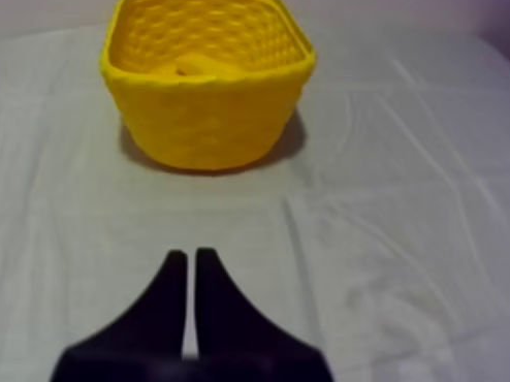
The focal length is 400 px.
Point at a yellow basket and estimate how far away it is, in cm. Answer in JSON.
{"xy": [208, 58], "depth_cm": 48.7}
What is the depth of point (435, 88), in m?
0.487
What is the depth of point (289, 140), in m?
0.400
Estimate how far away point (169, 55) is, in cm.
47.7
